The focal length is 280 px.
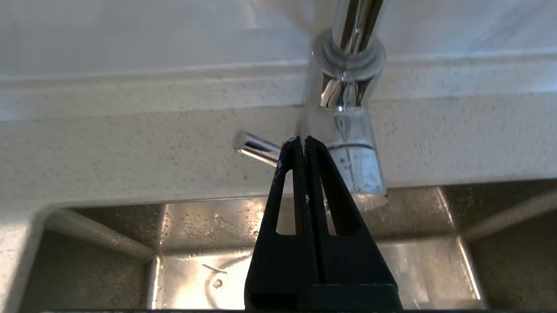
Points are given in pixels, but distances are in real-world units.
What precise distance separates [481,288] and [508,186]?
0.715 feet

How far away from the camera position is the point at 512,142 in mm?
255

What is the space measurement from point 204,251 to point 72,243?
19.3 cm

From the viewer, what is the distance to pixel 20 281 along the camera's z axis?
22.0 cm

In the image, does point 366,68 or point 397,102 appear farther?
point 397,102

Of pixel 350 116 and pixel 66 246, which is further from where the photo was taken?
pixel 66 246

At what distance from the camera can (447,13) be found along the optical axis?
0.194 meters

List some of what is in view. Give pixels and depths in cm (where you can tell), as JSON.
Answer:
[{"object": "thin lever", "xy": [255, 148]}, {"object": "faucet", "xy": [343, 126], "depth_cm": 18.0}]

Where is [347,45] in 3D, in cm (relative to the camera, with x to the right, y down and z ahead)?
(3.8, -6.4, 15.6)

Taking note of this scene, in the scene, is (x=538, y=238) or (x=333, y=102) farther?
(x=538, y=238)

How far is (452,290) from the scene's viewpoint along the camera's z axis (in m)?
0.408

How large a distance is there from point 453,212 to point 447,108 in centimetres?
12.7

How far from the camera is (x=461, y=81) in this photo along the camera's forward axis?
0.254 metres

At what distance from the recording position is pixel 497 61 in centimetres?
23.8

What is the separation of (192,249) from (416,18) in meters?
0.395

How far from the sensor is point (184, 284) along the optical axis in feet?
1.391

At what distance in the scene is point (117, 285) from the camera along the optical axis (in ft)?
1.129

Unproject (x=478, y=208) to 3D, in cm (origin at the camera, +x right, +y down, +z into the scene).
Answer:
(22.4, 5.4, 31.4)
